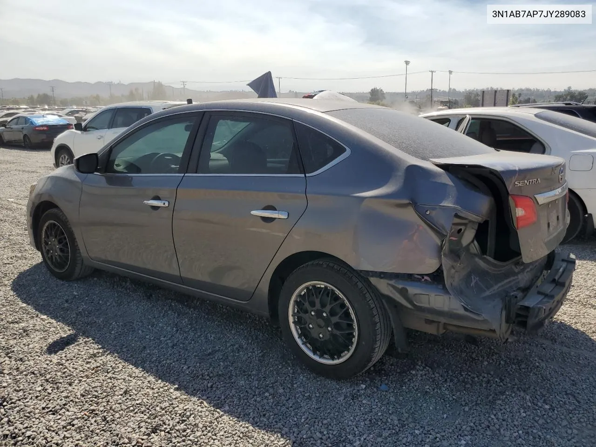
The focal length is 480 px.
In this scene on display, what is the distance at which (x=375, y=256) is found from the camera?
8.82ft

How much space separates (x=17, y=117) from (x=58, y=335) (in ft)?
67.9

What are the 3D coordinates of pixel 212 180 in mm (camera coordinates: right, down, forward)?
(-600, -299, 3402)

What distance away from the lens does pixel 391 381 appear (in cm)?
302

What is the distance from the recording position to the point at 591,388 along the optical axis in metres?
2.91

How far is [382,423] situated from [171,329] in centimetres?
183

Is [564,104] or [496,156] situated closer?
[496,156]

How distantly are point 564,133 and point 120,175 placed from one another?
4769 millimetres

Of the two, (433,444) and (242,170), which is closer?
(433,444)

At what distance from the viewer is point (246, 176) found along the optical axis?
3.26 m

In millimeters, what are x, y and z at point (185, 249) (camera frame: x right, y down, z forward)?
(-835, 194, 3580)

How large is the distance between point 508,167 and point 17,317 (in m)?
3.80

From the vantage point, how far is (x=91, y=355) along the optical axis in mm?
3328

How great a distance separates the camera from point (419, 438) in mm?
2504

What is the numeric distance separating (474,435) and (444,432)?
149 mm

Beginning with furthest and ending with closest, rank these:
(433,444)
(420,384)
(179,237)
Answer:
1. (179,237)
2. (420,384)
3. (433,444)

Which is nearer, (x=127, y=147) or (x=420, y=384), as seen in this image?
(x=420, y=384)

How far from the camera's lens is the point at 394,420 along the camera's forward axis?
2.65 m

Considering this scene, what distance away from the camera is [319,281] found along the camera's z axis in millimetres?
2912

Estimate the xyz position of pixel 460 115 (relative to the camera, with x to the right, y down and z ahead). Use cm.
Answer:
(211, -140, 628)

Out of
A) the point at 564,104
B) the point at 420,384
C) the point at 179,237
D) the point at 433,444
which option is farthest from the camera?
the point at 564,104

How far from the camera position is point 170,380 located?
3.05 m

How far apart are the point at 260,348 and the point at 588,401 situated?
2.05 m
